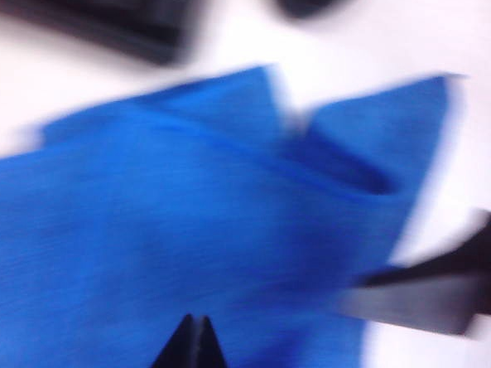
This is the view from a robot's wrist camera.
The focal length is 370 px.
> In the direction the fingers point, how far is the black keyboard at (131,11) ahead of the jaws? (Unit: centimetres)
Approximately 7.9 centimetres.
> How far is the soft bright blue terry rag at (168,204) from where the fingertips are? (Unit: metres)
I'd put it at 0.080 metres.
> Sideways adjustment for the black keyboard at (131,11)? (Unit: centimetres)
2.7 centimetres left to line up with the black keyboard at (131,11).
